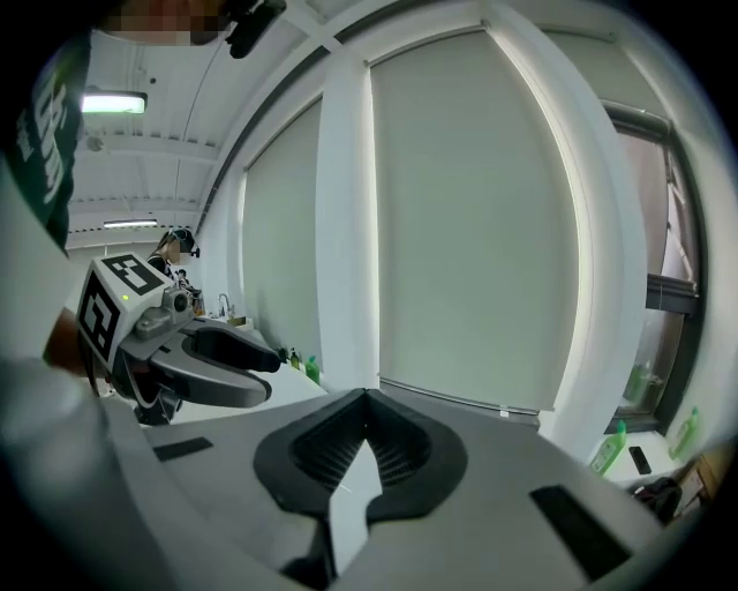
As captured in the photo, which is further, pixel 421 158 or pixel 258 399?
pixel 421 158

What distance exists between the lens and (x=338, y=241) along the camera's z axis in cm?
66.9

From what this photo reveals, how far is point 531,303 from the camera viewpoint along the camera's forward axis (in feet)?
1.458

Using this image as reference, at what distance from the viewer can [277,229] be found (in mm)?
1193

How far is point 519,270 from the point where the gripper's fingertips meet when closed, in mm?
614

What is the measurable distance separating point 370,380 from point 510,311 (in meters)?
0.654

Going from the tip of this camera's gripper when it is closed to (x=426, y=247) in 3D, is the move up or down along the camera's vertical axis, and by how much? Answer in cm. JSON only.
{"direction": "up", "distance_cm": 24.6}

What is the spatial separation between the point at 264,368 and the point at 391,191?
760 millimetres

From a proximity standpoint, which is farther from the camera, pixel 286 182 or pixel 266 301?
pixel 266 301

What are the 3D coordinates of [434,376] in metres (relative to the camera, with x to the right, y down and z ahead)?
(0.263, 0.324, 0.666)

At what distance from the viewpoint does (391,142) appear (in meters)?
0.630

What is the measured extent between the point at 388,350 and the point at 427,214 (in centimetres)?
59.7

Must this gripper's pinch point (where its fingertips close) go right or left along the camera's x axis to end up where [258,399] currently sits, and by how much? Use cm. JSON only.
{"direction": "left", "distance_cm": 8.2}

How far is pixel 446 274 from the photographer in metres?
0.597

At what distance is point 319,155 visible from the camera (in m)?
0.688

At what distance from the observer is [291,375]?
0.843 meters

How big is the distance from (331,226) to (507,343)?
0.796 meters

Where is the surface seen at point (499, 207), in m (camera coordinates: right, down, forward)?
(0.428, -0.303, 0.462)

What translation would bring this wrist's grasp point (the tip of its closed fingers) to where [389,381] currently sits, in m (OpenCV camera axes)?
(0.098, 0.350, 0.696)

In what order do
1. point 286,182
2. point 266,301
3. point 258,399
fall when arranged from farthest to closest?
point 266,301
point 286,182
point 258,399

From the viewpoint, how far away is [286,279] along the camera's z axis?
1167mm

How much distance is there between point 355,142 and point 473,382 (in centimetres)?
110.7

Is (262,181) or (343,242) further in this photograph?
(262,181)

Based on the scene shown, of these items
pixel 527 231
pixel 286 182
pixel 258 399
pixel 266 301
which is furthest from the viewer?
pixel 266 301

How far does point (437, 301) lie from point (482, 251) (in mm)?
240

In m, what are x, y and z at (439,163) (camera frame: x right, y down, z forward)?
(0.265, -0.517, 0.543)

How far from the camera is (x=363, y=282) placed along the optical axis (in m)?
0.710
